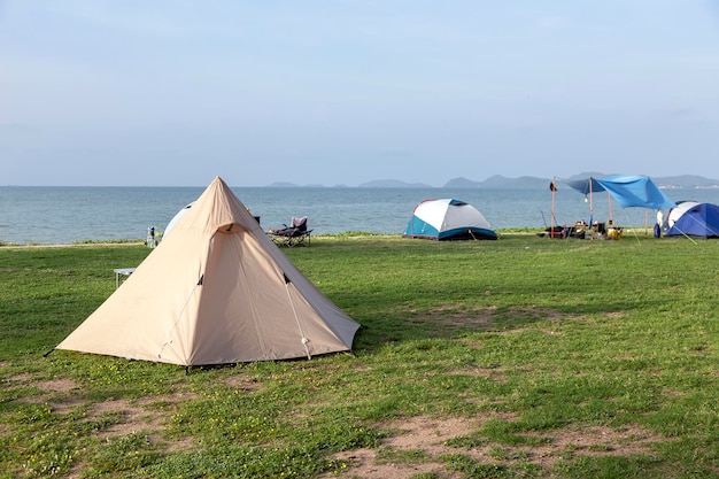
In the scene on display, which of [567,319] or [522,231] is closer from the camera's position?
[567,319]

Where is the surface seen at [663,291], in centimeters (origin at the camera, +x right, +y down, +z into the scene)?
(542, 92, 1285)

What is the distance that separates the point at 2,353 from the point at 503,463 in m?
6.29

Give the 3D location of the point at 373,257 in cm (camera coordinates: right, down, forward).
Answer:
(37, 48, 1877)

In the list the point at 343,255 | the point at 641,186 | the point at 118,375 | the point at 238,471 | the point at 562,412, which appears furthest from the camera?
the point at 641,186

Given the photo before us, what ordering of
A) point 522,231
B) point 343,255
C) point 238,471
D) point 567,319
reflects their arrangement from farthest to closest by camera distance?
point 522,231 > point 343,255 > point 567,319 > point 238,471

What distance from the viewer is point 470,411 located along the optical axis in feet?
20.8

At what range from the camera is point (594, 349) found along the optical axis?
8.53 meters

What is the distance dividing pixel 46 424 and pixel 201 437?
4.66 ft

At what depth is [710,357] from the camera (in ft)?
26.3

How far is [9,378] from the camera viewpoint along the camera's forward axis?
297 inches

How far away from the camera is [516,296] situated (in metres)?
12.4

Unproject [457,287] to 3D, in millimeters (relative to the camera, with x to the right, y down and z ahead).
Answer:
(1829, 898, 13414)

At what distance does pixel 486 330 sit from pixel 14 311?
716 cm

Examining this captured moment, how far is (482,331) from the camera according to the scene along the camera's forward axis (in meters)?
9.75

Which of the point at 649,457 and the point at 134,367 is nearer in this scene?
the point at 649,457

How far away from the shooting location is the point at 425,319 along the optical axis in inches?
413

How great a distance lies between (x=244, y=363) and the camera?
7.89 m

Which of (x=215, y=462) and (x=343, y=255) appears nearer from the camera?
(x=215, y=462)

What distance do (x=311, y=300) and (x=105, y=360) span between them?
2.45 metres

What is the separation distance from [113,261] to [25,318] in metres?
7.86

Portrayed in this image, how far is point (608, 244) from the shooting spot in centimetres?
2266

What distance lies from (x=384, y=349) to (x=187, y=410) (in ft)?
9.39
